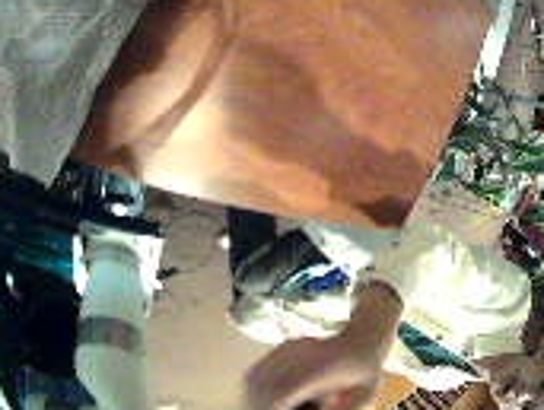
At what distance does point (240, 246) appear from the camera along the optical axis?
789mm

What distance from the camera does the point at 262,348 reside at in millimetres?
1922

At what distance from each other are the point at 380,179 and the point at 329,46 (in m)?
0.25

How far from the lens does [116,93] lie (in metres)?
0.21

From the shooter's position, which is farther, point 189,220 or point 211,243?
point 211,243

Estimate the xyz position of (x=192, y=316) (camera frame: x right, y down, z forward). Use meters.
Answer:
(-0.536, 0.742, 1.559)

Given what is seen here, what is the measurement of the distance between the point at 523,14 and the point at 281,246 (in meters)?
3.46

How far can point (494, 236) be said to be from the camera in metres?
2.89

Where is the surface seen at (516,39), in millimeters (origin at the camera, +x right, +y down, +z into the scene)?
(2581, -1632, 1243)

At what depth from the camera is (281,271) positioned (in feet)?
2.30

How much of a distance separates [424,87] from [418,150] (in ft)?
0.42

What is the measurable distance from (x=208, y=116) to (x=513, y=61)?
10.305 ft

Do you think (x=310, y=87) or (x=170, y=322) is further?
(x=170, y=322)

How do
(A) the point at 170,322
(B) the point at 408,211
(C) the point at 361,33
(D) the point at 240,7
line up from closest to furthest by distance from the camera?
(D) the point at 240,7 < (C) the point at 361,33 < (B) the point at 408,211 < (A) the point at 170,322

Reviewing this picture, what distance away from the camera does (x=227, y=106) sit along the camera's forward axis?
10.16 inches

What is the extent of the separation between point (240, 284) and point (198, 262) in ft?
2.35

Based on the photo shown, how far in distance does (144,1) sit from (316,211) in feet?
1.17

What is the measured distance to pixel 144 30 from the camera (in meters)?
0.19

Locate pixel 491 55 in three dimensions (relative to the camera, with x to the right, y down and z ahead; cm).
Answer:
(101.9, -65.6, 65.9)

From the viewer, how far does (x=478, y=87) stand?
612 millimetres

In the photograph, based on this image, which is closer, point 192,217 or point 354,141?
point 354,141

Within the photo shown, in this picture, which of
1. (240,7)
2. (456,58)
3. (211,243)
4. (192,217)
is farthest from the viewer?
(211,243)

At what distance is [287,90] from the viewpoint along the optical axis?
0.880 feet
